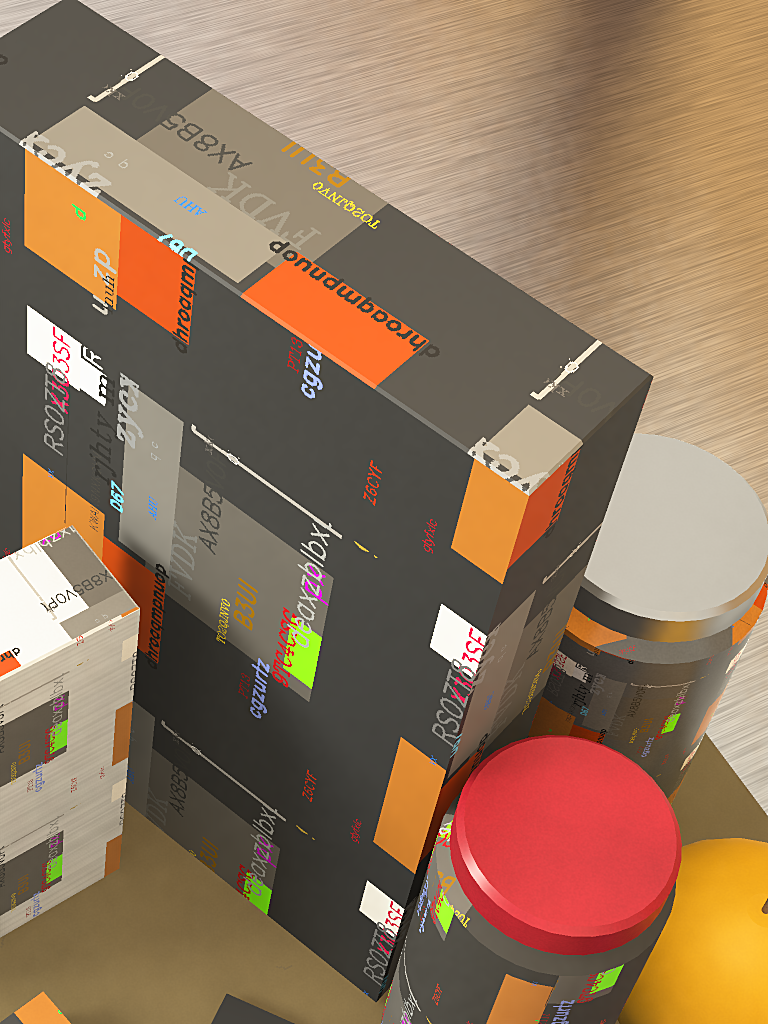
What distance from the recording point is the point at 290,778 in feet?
2.16

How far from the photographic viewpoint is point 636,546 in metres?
0.65

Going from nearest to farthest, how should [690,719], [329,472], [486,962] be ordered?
[329,472]
[486,962]
[690,719]

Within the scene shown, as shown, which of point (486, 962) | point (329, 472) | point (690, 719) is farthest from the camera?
point (690, 719)

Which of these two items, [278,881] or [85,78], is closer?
[85,78]

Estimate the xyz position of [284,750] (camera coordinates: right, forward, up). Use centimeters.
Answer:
(-3.0, 65.1, -7.3)

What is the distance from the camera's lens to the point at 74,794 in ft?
2.19

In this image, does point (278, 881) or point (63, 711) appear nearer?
point (63, 711)

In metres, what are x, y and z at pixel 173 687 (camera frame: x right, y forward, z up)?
(-0.067, 0.673, -0.056)

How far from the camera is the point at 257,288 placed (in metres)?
0.53

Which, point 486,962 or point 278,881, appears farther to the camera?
point 278,881

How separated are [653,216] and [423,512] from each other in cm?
142.4

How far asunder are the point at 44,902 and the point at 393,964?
0.12 meters

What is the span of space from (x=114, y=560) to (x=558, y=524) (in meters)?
0.17

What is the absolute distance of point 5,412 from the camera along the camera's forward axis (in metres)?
0.64

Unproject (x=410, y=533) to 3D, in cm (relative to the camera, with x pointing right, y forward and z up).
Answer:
(0.7, 54.1, -0.5)

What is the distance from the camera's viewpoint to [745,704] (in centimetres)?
158.9

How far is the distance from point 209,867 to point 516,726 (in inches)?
5.88

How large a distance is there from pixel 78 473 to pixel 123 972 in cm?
18.1

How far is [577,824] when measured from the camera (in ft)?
1.96

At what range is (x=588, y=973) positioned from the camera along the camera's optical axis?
23.27 inches

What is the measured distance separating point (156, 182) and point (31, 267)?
54 mm

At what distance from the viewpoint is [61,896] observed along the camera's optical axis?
716mm
